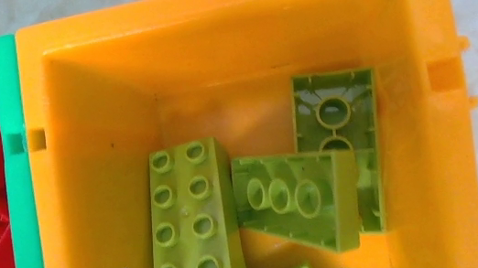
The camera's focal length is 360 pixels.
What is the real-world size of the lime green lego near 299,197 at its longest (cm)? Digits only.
5.0
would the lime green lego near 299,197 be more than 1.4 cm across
Yes.
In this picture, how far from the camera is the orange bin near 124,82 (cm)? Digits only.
14.3
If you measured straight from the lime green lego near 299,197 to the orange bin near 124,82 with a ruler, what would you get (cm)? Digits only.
8.1
